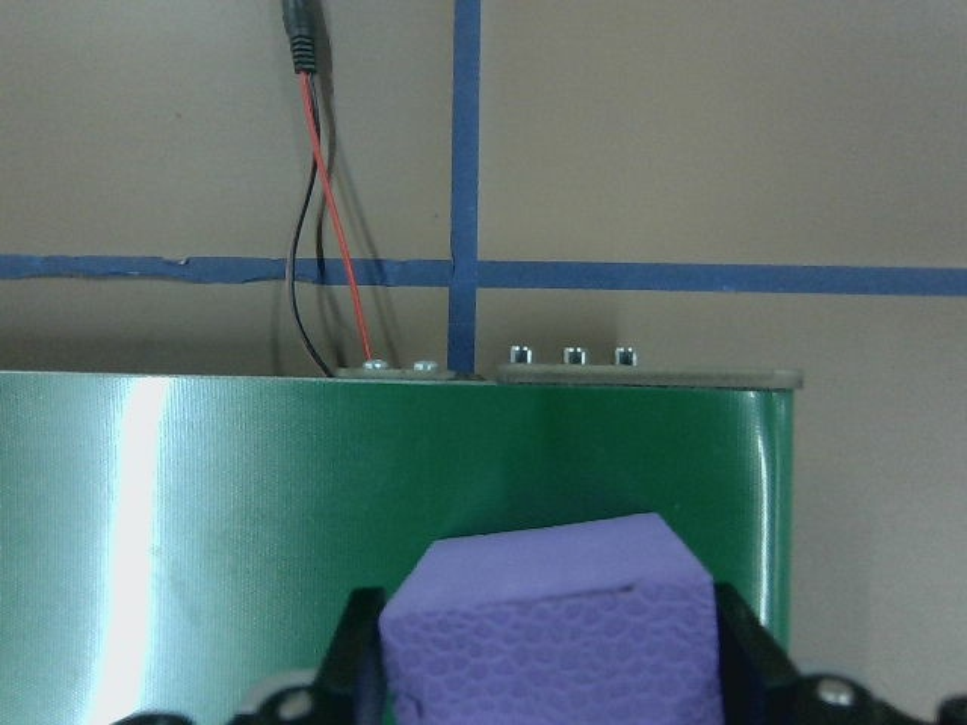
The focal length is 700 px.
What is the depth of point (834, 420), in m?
0.25
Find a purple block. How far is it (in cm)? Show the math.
Position in the image: (579, 623)
Edge pixels: (381, 619), (715, 619)
Apparent span = 715 - 381 = 334 px
Actual span ≈ 6.5 cm
Depth = focal length * actual span / apparent span = 700 * 6.5 / 334 = 13.6 cm
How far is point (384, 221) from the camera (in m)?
0.26
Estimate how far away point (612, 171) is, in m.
0.26
